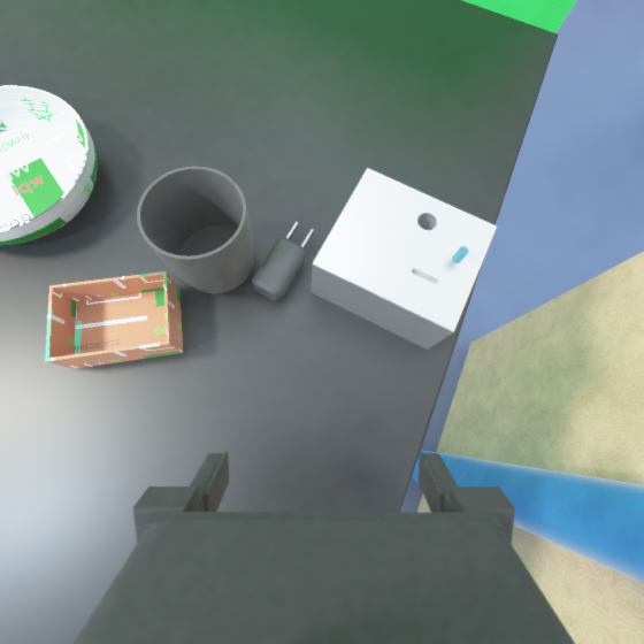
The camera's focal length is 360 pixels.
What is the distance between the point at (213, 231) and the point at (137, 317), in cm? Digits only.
8
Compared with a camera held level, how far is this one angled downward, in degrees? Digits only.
73
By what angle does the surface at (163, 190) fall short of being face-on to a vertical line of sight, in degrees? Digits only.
90
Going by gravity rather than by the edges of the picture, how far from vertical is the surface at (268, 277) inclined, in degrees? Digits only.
88
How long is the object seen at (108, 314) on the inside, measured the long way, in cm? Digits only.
7
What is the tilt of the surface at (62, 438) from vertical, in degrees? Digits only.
90
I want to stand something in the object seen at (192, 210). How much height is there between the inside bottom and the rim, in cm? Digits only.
6
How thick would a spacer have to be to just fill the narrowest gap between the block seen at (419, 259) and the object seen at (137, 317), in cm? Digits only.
9
